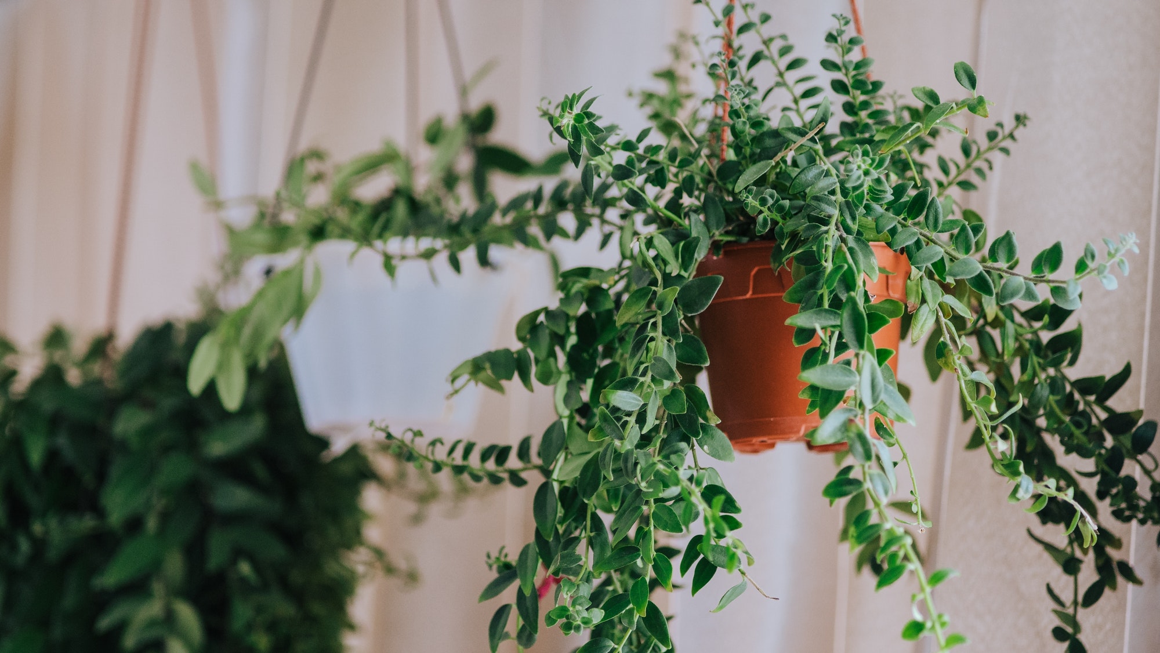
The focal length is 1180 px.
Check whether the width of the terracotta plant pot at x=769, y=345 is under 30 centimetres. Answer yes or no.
Yes
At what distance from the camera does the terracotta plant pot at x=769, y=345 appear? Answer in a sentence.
The terracotta plant pot at x=769, y=345 lies at roughly 66.9 centimetres from the camera.
